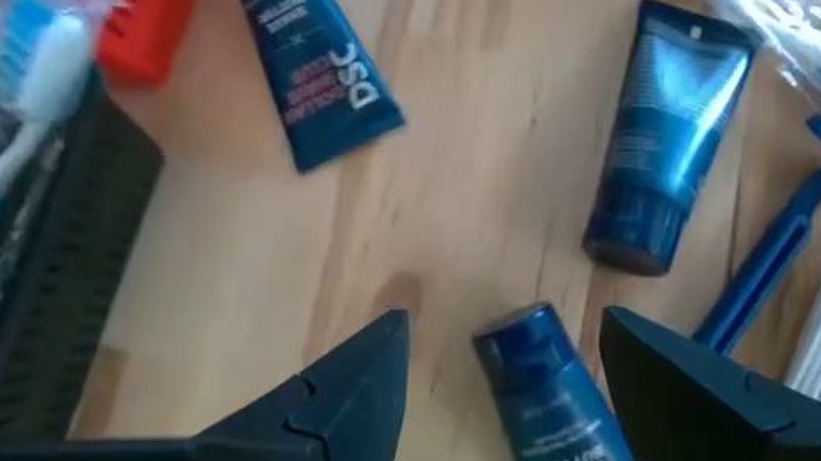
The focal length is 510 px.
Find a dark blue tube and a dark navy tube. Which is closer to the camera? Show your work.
Dark blue tube: pixel (566, 438), depth ~ 15.5 cm
Dark navy tube: pixel (693, 49), depth ~ 18.1 cm
Compare the depths: 15.5 < 18.1
Answer: dark blue tube
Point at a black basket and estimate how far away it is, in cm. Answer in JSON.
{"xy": [19, 369], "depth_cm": 16.0}
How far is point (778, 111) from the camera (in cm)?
18.1
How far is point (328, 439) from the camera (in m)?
0.058
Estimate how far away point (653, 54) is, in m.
0.180
